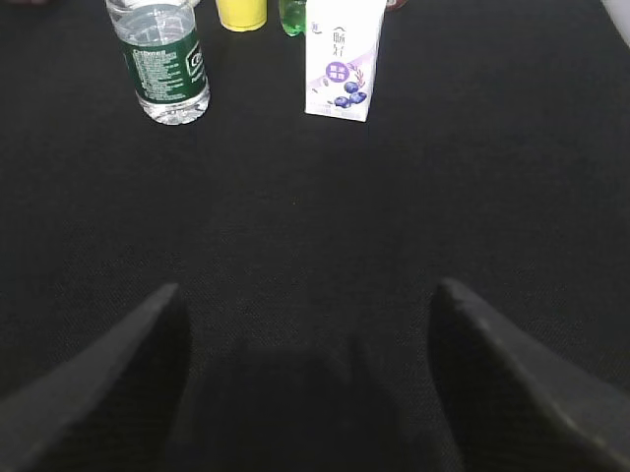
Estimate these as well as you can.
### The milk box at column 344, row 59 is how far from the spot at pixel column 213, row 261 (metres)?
Around 0.158 m.

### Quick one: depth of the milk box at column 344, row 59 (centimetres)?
Close to 32.4 cm.

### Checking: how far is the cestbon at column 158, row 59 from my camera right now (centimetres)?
The depth is 32.5 cm.

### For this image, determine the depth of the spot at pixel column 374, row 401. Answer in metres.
0.244 m, roughly.

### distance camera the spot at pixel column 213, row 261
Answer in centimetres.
Close to 29.4 cm.

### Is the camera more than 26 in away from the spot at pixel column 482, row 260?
No.

